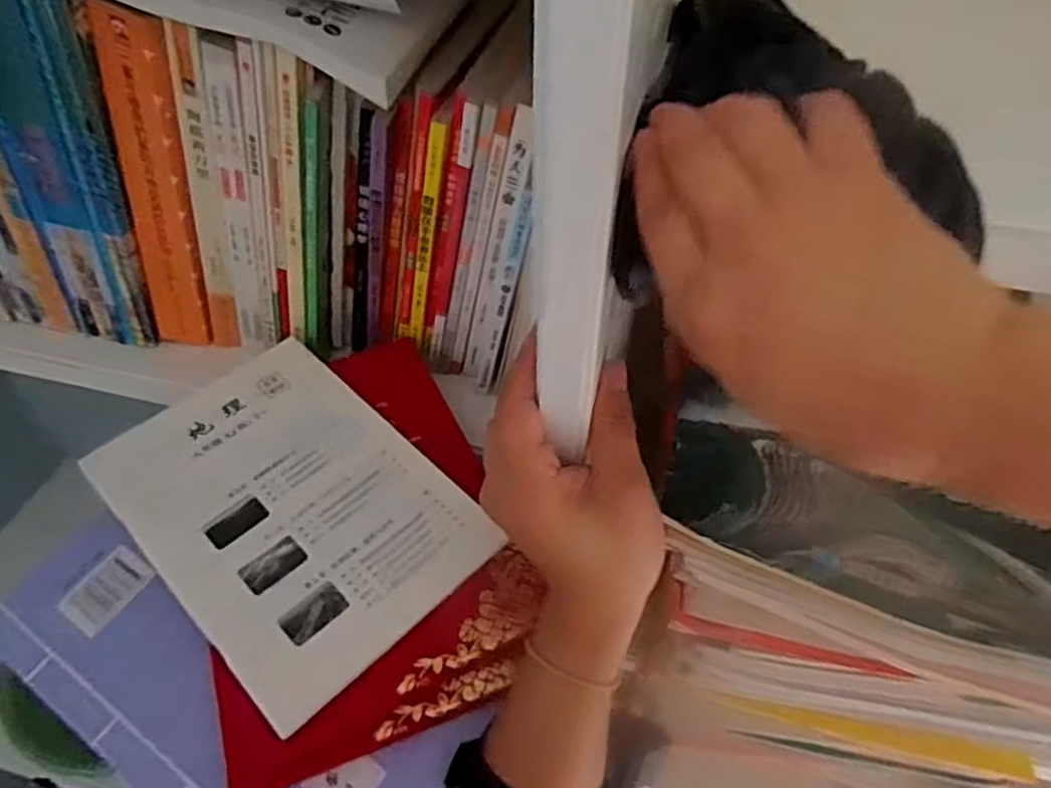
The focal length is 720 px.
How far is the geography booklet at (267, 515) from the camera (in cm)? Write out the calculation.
Edges: (167, 407), (383, 655)
Actual size ≈ 18.6 cm
Apparent size = √((383 − 167)² + (655 − 407)²) = 329 px
Distance = focal length × actual size / apparent size = 720 × 18.6 / 329 = 40.7 cm
